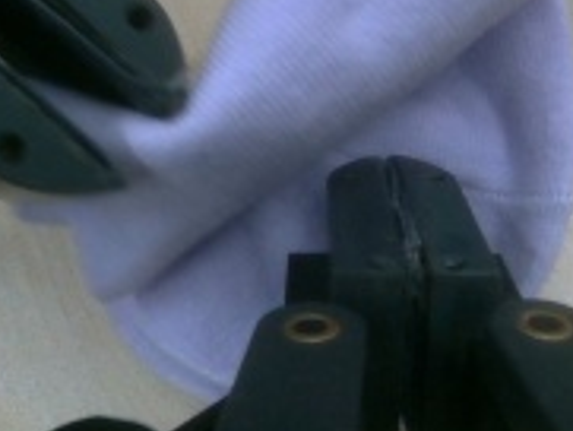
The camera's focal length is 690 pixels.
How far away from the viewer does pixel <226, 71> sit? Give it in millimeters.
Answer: 76
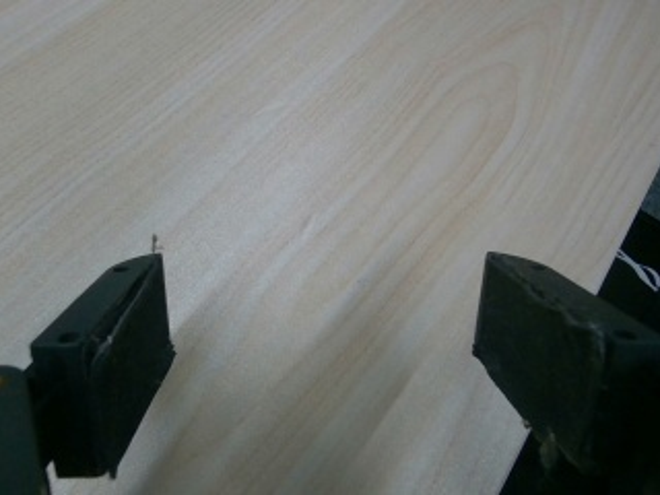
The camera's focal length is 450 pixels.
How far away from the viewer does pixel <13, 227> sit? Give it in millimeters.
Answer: 116
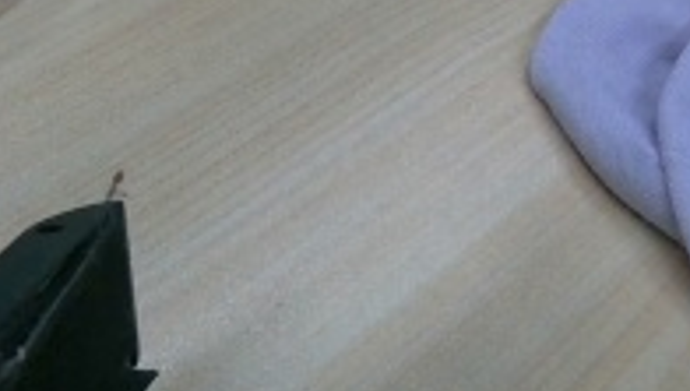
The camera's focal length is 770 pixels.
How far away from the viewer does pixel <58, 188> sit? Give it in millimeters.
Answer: 135
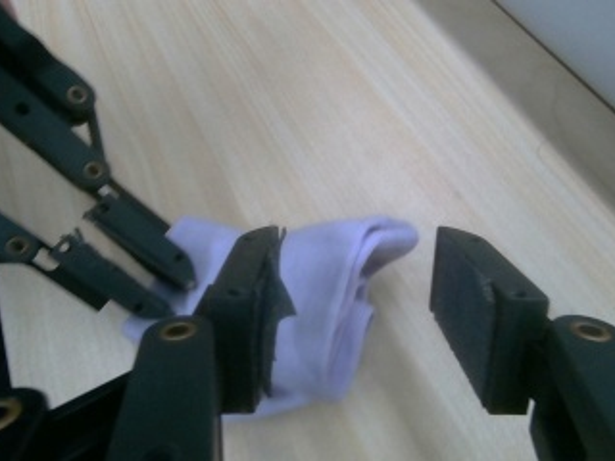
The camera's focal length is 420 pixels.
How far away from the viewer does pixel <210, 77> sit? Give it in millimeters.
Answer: 213
